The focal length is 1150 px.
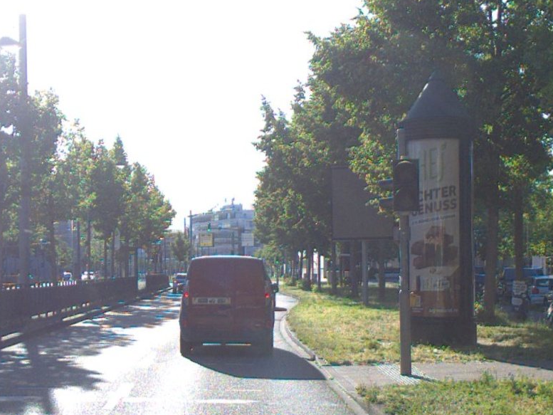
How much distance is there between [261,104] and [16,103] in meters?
31.3

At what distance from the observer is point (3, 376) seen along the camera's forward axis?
57.3 feet

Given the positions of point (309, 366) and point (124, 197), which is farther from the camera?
point (124, 197)

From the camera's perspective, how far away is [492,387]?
14244 mm

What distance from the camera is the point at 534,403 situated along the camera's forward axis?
12400mm

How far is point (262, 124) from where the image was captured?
5968cm

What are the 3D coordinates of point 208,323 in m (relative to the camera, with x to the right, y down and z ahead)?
(-1.21, 1.96, 20.27)

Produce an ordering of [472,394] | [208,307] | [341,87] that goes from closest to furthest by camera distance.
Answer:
[472,394], [208,307], [341,87]

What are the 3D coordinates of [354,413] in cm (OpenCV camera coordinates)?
(90, 226, 1311)

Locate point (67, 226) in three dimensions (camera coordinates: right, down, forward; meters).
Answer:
(-7.20, 0.62, 39.48)

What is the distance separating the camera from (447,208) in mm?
23121

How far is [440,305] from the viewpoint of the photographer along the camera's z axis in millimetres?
23003

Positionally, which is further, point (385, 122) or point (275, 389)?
point (385, 122)

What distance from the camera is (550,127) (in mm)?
27069

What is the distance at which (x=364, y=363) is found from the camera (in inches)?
763

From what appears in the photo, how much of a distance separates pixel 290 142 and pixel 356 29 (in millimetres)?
30043

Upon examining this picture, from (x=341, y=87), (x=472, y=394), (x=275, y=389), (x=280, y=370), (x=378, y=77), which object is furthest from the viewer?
(x=341, y=87)

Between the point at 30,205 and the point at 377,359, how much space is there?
17.0 meters

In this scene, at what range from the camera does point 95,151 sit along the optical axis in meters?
48.9

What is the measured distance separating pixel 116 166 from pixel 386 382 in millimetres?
43512

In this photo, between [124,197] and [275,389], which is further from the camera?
[124,197]

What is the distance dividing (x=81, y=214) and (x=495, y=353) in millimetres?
22924

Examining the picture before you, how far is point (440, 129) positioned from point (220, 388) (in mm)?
9214
